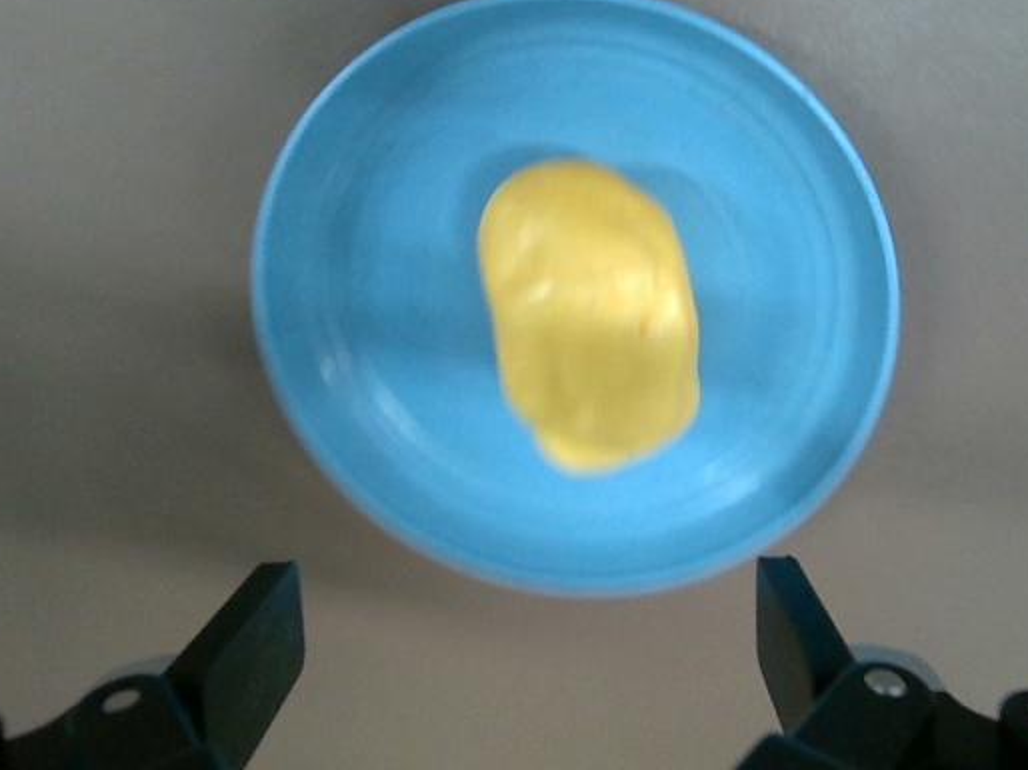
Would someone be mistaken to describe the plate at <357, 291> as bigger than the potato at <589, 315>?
no

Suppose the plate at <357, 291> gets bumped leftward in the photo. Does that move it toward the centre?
no

